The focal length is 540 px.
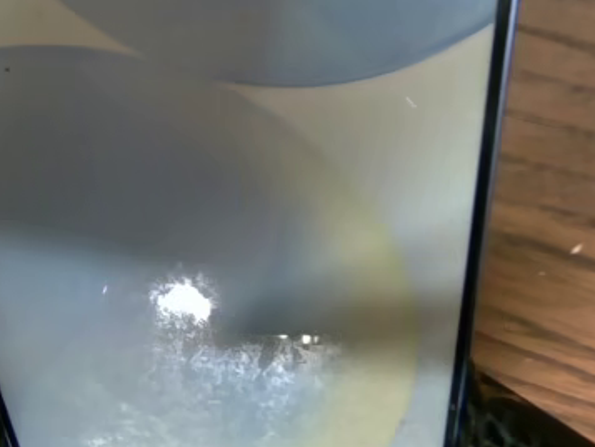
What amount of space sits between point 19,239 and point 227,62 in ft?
0.123

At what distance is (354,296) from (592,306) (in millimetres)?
43

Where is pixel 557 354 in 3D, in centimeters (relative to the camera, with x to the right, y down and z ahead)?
(4.4, 2.2, 9.9)

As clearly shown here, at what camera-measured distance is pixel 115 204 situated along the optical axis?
0.229 ft

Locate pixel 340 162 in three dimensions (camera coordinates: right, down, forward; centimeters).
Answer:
(0.5, -0.8, 7.0)

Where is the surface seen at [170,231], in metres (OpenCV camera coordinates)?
(-0.017, 0.001, 0.072)

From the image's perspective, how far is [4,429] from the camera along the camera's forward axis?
87mm

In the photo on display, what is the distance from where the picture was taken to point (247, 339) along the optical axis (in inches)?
3.18

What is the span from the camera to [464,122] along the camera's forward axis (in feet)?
0.227

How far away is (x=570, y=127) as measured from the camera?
8.0 cm

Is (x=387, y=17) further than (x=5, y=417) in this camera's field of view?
No

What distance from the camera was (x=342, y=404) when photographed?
0.087 m

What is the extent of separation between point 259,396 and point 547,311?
4.9cm

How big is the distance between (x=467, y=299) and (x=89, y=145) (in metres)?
0.057

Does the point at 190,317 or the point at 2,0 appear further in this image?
the point at 190,317

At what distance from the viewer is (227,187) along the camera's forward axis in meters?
0.070

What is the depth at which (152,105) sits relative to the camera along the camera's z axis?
64mm

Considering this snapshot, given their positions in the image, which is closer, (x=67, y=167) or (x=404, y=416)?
(x=67, y=167)

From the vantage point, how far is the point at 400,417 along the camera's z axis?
8.9cm
